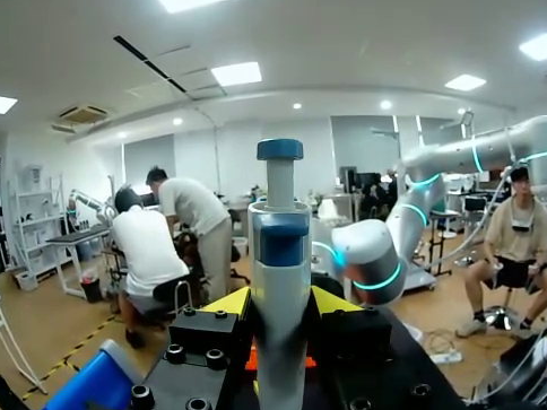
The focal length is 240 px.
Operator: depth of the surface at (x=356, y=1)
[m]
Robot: That's 1.37 m.
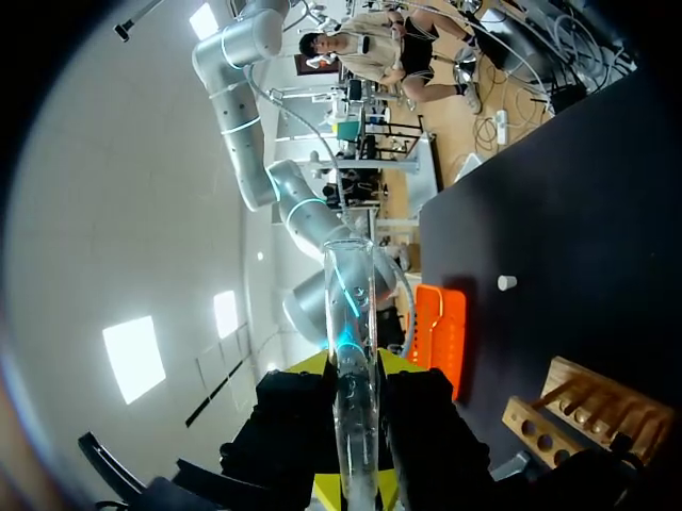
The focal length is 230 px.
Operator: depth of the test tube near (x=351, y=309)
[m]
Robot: That's 0.10 m.
